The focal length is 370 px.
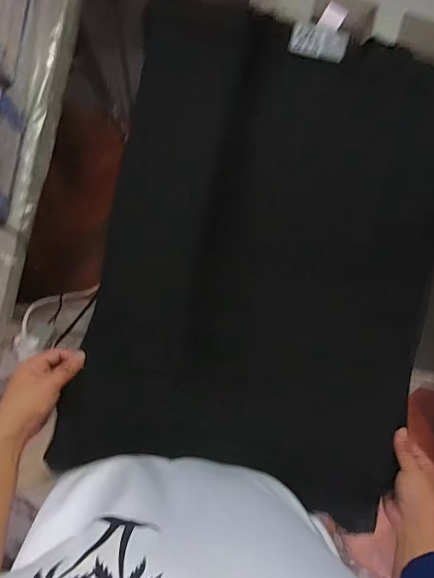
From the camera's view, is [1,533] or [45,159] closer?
[1,533]

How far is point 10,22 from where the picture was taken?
0.592 meters

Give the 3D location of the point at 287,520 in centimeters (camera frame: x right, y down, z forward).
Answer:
(6.3, 20.8, 29.8)

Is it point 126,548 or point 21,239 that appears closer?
point 126,548

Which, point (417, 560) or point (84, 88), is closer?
point (417, 560)

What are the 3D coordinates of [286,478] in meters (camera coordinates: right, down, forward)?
(0.090, 0.250, 0.444)

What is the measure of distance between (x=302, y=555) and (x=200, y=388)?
264 mm

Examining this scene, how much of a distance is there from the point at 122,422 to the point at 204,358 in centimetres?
13.5

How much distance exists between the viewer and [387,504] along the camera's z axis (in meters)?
0.454

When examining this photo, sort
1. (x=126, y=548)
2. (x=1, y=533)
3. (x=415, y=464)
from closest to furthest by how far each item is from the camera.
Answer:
(x=126, y=548) < (x=1, y=533) < (x=415, y=464)

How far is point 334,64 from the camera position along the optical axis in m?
0.527

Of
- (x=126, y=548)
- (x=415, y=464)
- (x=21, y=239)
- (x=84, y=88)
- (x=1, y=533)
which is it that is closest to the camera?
(x=126, y=548)

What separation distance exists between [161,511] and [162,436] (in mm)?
189

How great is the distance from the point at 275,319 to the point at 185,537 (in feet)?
1.005

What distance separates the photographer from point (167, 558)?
21.0 centimetres

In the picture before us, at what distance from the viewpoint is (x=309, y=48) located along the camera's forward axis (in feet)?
1.701

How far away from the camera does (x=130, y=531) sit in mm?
231

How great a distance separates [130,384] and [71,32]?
56.0 centimetres

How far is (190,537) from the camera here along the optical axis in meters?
0.240

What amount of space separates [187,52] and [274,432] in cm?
47.6

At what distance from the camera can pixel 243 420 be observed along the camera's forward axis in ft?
1.556

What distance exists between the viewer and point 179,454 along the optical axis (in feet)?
1.487

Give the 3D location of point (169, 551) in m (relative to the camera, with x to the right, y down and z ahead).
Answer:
(-0.031, 0.174, 0.218)
